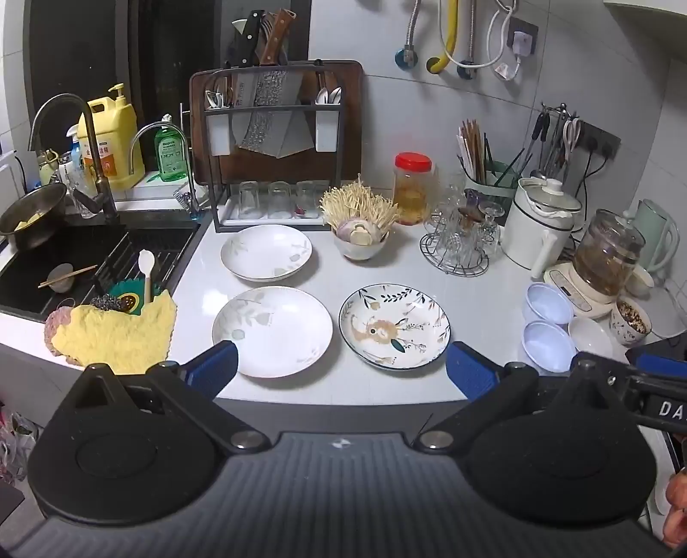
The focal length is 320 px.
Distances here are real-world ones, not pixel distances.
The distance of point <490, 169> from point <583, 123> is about 38.7 cm.
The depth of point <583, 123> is 69.7 cm.
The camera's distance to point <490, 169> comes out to 76.5 cm.
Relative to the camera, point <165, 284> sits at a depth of 60.0 cm.
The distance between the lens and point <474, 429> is 6.3 cm.
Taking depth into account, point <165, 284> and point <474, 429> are 66.9 cm apart.
